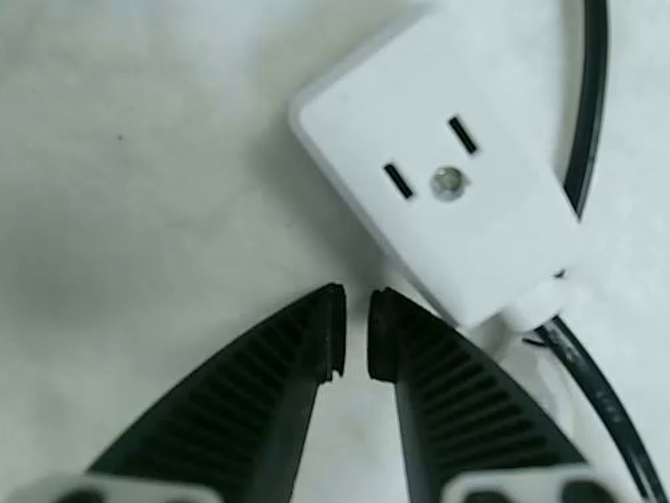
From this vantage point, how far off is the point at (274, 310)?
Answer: 13.9 cm
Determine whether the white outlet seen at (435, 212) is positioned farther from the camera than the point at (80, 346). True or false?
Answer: false
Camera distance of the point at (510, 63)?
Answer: 11.6 cm
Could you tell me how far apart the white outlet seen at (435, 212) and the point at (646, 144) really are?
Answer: 4.9 cm
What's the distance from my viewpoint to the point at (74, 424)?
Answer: 14.7 cm
